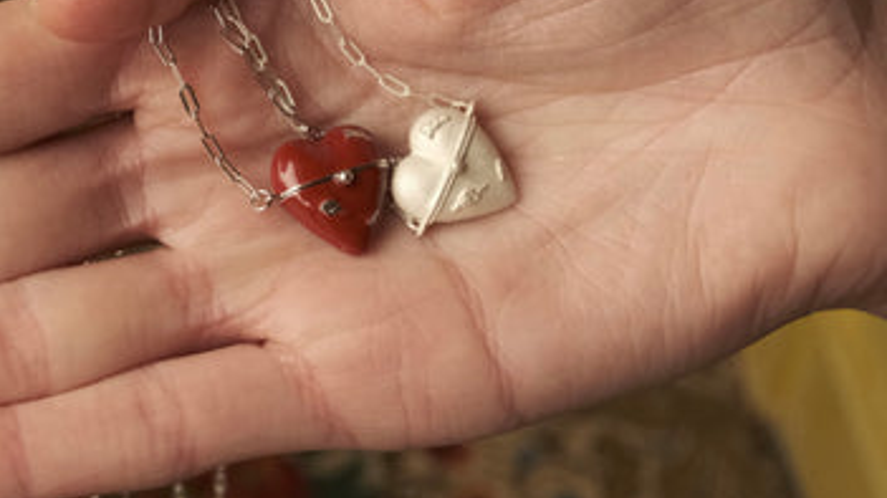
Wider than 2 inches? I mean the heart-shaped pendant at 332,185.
no
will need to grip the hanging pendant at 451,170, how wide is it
0.6 inches
